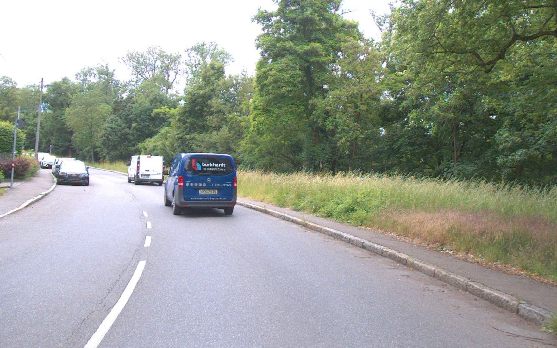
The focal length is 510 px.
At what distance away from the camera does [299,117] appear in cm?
3284

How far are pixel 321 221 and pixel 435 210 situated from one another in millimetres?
3839

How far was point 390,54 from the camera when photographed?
40.7ft

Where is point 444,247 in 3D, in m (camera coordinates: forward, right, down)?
(9.58, 3.12, 1.32)

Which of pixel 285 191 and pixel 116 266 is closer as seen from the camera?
pixel 116 266

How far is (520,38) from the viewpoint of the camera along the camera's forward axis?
1138 centimetres

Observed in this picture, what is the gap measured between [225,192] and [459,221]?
7445 mm

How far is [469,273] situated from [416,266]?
3.50 feet

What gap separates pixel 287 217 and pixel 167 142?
49088 millimetres

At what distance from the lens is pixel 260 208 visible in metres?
18.0

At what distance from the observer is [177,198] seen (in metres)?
15.8

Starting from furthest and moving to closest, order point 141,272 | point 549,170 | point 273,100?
1. point 273,100
2. point 549,170
3. point 141,272

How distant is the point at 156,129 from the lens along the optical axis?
7574 centimetres

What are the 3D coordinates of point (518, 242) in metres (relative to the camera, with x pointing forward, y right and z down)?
(8.40, 3.97, 1.08)

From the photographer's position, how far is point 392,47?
12.7 m

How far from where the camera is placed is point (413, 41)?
38.2ft

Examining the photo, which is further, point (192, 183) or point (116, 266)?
point (192, 183)

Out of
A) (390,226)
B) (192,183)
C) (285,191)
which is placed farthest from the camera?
(285,191)

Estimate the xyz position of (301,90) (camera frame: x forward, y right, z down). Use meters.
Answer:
(31.25, 1.41, -4.85)

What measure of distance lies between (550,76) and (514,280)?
14.9 feet

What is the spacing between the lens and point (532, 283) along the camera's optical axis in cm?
663

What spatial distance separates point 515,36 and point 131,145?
71.4 meters
